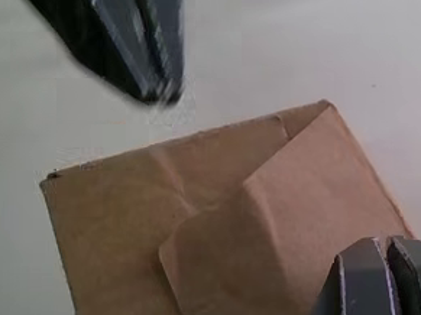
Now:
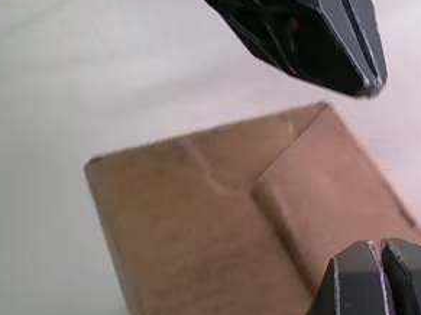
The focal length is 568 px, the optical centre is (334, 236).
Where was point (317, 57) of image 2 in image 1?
moved
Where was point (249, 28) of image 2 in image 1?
moved
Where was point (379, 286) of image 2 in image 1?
on the gripper
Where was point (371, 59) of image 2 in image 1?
moved
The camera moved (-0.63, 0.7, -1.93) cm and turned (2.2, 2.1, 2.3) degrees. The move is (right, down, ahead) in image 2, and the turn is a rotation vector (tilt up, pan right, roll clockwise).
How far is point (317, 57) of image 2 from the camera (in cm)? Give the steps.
Same point in image 1: it moved, so can't triangulate
Estimated depth: about 12.6 cm
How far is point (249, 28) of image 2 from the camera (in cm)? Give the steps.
Same point in image 1: it moved, so can't triangulate
Estimated depth: about 13.0 cm
